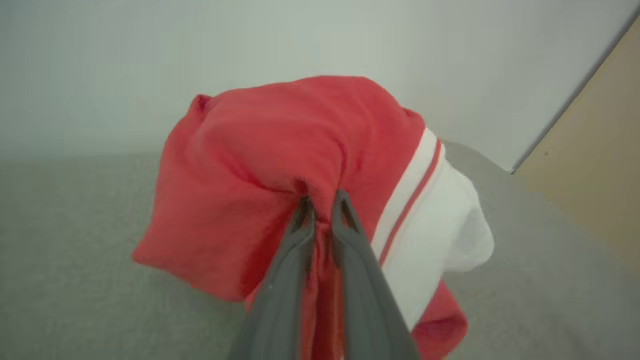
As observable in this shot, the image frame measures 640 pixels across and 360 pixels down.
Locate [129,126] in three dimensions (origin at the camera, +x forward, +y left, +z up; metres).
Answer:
(0.377, 0.304, 0.102)

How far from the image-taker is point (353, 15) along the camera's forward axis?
41.2 cm

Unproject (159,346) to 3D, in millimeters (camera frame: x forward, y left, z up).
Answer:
(134, 92, -88)

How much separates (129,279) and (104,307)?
0.068 feet

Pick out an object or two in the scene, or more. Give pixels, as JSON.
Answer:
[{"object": "garment", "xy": [260, 150]}]

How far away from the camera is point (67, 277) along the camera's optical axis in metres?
0.147

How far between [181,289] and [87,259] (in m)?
0.068

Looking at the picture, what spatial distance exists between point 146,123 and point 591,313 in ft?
2.143

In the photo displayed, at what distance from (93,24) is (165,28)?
0.269 feet

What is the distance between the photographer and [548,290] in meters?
0.267

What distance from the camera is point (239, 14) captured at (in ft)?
1.149

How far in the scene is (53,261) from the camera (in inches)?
5.96

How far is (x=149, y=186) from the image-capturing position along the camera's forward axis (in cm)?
22.8

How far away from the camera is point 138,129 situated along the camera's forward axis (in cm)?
38.5

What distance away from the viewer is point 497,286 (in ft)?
0.806

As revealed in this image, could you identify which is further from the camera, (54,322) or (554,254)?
(554,254)

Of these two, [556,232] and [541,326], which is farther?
[556,232]

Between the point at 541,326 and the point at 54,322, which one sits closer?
the point at 54,322
